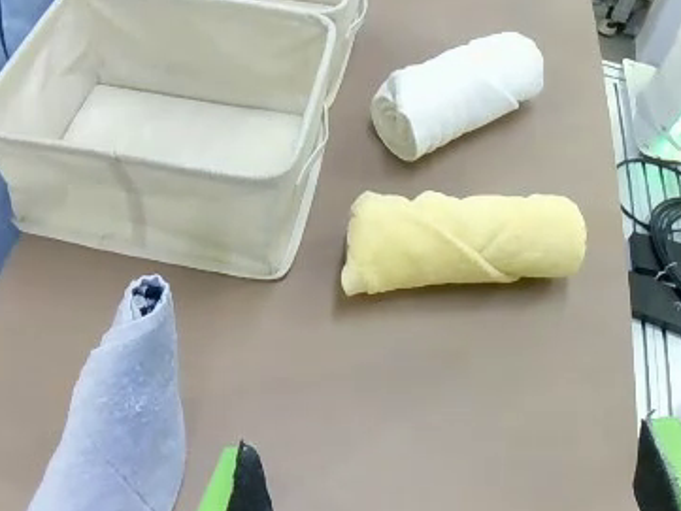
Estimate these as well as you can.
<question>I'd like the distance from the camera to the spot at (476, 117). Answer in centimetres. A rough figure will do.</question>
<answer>71 centimetres</answer>
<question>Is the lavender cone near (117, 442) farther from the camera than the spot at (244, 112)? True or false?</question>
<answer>false</answer>
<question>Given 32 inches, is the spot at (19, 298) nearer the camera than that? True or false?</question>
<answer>true</answer>
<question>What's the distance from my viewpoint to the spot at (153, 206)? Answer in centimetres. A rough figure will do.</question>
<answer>55 centimetres</answer>
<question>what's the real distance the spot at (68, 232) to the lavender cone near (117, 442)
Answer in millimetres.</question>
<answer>255 millimetres</answer>
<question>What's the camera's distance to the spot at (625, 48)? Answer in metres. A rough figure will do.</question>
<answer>2.42 metres</answer>
